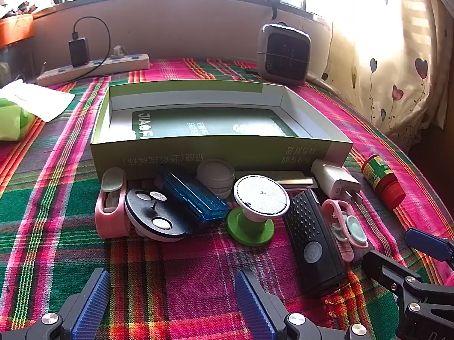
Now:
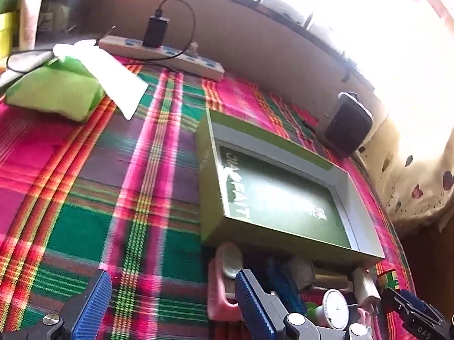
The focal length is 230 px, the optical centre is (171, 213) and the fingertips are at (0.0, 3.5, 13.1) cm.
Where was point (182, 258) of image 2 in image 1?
[85, 199]
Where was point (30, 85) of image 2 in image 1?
out of view
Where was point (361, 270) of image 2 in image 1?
[321, 162]
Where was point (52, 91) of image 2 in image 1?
out of view
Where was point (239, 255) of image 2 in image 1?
[122, 174]
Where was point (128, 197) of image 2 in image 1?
[47, 172]
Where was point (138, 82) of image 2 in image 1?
[63, 95]
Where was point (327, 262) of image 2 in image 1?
[267, 163]
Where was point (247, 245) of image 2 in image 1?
[136, 165]
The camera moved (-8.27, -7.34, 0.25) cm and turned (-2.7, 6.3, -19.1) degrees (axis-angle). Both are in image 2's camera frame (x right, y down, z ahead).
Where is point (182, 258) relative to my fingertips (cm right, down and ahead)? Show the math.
In image 1: (85, 199)
Lens distortion: small
Without the rotation = (85, 199) rotated by (2.7, -6.3, 19.1) degrees = (66, 154)
Disparity in x = 66 - 182 = -116 px
Pixels from centre = 66 - 171 = -105 px
Depth = (focal length * move right - pixels from centre * move ahead) / disparity = (230 * (-8.27) - (-105) * 0.25) / (-116) = (-1902.1 - (-26.25)) / (-116) = -1875.85 / (-116) = 16.2 cm
Right of the camera = (x - centre x) * depth / focal length = (182 - 171) * 16.2 / 230 = 0.8 cm
Down from the camera = (y - centre y) * depth / focal length = (258 - 213) * 16.2 / 230 = 3.2 cm
Offset = (right, down, depth) - fingertips = (0.8, 3.2, 16.2) - (0.0, 3.5, 13.1) = (0.8, -0.3, 3.1) cm
Would the fingertips close on that exact spot? no
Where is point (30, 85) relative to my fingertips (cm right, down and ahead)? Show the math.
In image 1: out of view, so can't triangulate
Estimated depth ~ 16.1 cm
Right of the camera ~ -13.3 cm
Down from the camera ~ -12.1 cm
Offset = (right, down, depth) - fingertips = (-13.3, -12.1, 16.1) - (0.0, 3.5, 13.1) = (-13.3, -15.6, 3.0) cm
Would the fingertips close on that exact spot? no
